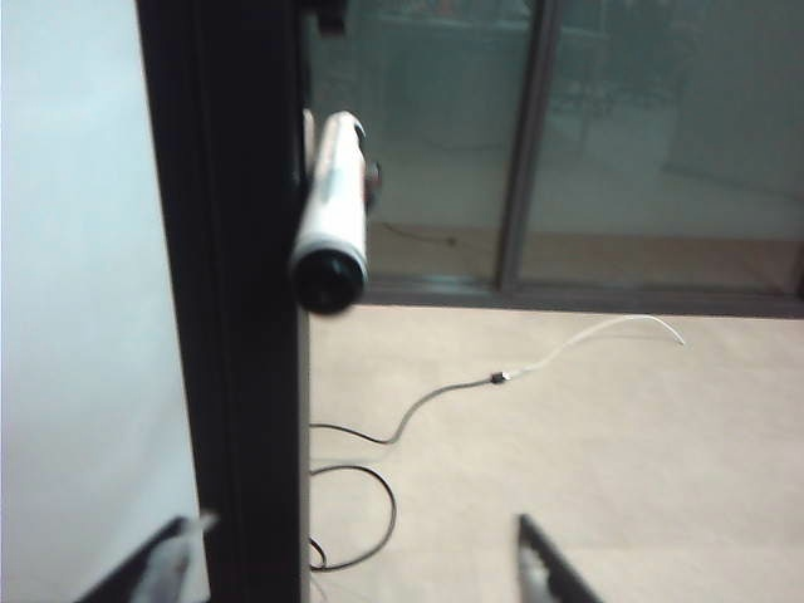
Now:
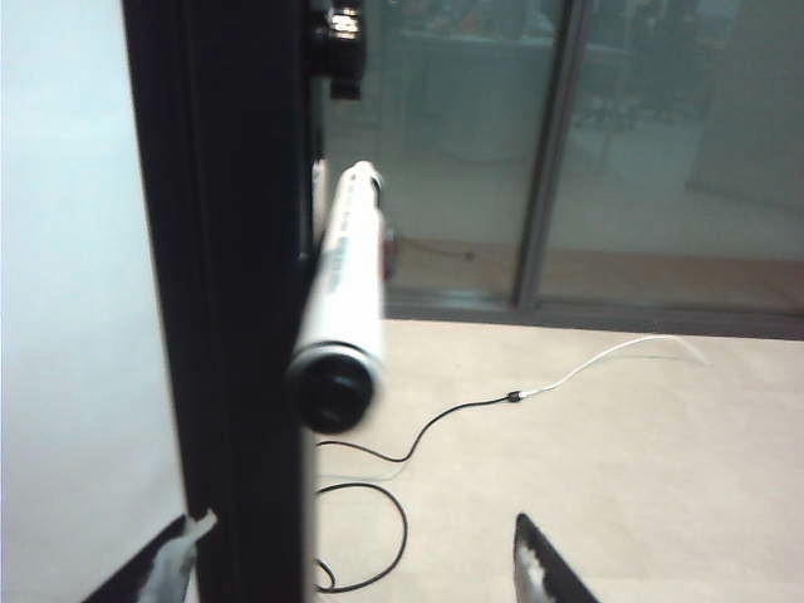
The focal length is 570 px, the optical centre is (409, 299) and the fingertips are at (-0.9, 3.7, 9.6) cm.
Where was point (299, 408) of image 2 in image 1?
[297, 288]
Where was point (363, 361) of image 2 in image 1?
[354, 256]
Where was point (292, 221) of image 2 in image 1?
[286, 141]
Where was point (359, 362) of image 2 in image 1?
[351, 256]
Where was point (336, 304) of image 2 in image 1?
[329, 213]
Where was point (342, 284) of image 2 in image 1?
[333, 198]
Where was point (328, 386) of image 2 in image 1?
[324, 272]
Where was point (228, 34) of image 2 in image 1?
out of view
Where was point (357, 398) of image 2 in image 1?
[348, 286]
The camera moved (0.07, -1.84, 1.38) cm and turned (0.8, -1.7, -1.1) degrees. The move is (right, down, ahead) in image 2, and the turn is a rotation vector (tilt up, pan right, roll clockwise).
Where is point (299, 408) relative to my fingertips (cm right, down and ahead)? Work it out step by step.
Same point in image 1: (297, 288)
Lens distortion: small
With the camera's turn undone = (297, 288) rotated by (-0.8, 1.7, 1.1) degrees = (315, 294)
Shift in y = 294 - 408 = -114 px
Pixels from centre = 294 - 299 = -5 px
Depth = (focal length * move down - pixels from centre * move ahead) / shift = (570 * (-1.84) - (-5) * 1.38) / (-114) = (-1048.8 - (-6.9)) / (-114) = -1041.9 / (-114) = 9.1 cm
Right of the camera = (x - centre x) * depth / focal length = (299 - 409) * 9.1 / 570 = -1.8 cm
Down from the camera = (y - centre y) * depth / focal length = (408 - 299) * 9.1 / 570 = 1.7 cm
From the fingertips = (right, down, depth) - fingertips = (-1.8, 1.7, 9.1) - (-0.9, 3.7, 9.6) = (-0.9, -2.0, -0.5) cm
Between the fingers? no
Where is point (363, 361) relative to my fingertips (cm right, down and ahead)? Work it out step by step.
Same point in image 1: (354, 256)
Lens distortion: small
With the camera's turn undone = (354, 256) rotated by (-0.8, 1.7, 1.1) degrees = (372, 263)
Shift in y = 263 - 361 = -98 px
Pixels from centre = 263 - 299 = -36 px
Depth = (focal length * move down - pixels from centre * move ahead) / shift = (570 * (-1.84) - (-36) * 1.38) / (-98) = (-1048.8 - (-49.68)) / (-98) = -999.12 / (-98) = 10.2 cm
Right of the camera = (x - centre x) * depth / focal length = (363 - 409) * 10.2 / 570 = -0.8 cm
Down from the camera = (y - centre y) * depth / focal length = (361 - 299) * 10.2 / 570 = 1.1 cm
From the fingertips = (right, down, depth) - fingertips = (-0.8, 1.1, 10.2) - (-0.9, 3.7, 9.6) = (0.1, -2.6, 0.6) cm
Between the fingers? no
